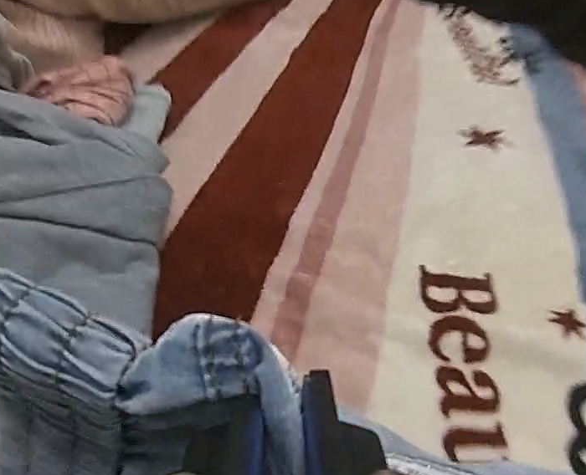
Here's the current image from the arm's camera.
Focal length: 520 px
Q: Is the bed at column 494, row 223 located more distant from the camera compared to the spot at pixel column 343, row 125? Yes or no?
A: No
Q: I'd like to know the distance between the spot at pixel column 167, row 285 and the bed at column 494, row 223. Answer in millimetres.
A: Around 244 millimetres, point to point.
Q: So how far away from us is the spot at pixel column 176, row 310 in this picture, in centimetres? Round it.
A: Close to 29 centimetres.
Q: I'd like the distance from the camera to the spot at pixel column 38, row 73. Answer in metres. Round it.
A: Approximately 0.41 metres.
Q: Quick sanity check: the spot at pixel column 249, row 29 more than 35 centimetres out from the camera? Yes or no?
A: Yes
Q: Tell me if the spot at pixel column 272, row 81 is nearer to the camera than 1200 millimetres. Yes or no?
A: Yes
